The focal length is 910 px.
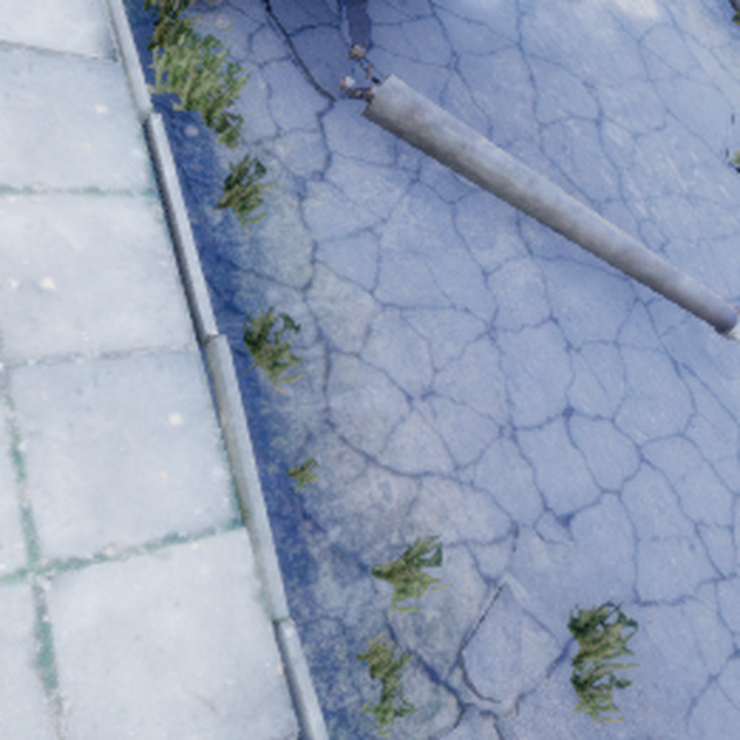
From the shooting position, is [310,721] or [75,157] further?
[75,157]

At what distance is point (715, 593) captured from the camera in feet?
20.7

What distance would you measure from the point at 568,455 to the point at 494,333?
0.97 meters

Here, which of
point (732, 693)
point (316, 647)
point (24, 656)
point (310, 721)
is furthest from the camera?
point (732, 693)

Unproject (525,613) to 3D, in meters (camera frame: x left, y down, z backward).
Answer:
(-0.93, 1.38, -5.44)

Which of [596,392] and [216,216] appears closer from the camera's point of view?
[216,216]

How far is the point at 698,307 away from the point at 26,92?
17.5 ft

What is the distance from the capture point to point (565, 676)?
539 centimetres

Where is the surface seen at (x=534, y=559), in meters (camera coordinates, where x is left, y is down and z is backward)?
(-1.02, 1.11, -5.61)

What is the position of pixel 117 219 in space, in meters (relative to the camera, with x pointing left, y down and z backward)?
(1.40, -0.87, -5.18)

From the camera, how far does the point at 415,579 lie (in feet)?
16.1

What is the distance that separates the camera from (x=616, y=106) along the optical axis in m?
8.63

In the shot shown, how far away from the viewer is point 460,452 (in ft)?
18.7

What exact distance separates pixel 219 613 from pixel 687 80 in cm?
809

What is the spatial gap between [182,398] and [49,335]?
2.39ft

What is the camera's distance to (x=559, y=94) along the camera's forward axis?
8178 millimetres

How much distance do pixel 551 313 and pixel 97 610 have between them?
383cm

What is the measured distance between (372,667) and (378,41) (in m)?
4.76

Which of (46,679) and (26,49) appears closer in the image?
(46,679)

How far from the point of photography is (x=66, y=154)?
519 cm

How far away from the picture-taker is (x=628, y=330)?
23.4 feet

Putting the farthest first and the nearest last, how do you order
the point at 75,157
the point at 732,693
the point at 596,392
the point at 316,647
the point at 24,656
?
1. the point at 596,392
2. the point at 732,693
3. the point at 75,157
4. the point at 316,647
5. the point at 24,656

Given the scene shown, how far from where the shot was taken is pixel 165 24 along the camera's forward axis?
5633mm
